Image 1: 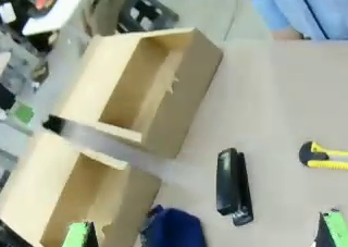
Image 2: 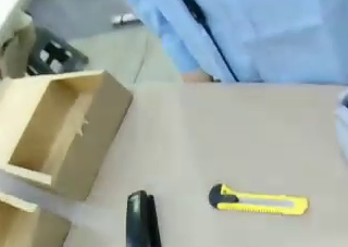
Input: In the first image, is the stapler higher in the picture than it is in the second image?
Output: yes
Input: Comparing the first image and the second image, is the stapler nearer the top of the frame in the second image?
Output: no
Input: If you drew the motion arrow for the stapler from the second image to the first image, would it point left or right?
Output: right
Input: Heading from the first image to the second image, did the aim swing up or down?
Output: up
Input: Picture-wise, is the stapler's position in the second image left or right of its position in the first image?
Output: left
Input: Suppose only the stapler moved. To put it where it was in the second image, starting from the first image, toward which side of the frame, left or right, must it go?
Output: left
